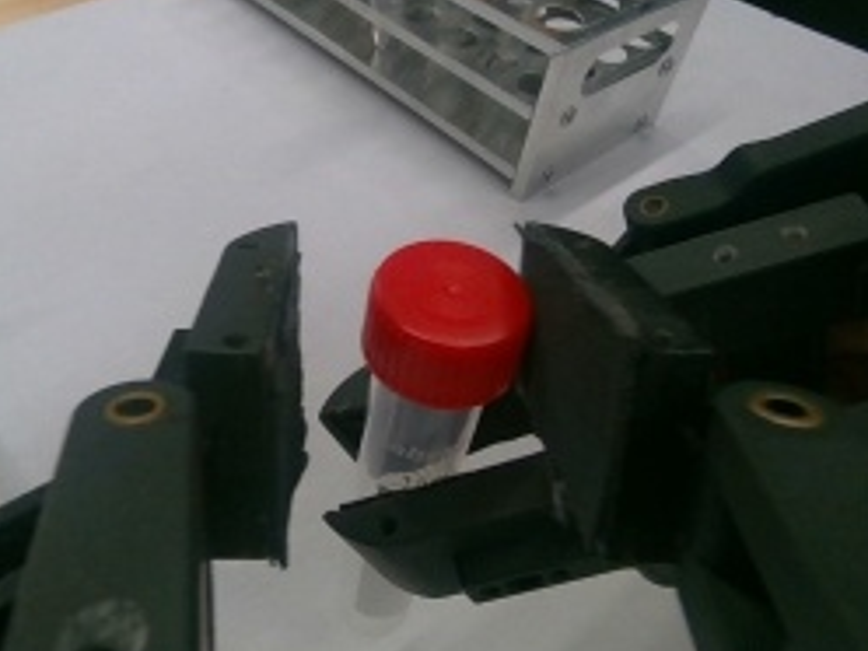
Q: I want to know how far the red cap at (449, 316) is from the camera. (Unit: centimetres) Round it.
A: 9 centimetres
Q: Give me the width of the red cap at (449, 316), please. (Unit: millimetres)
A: 18 millimetres
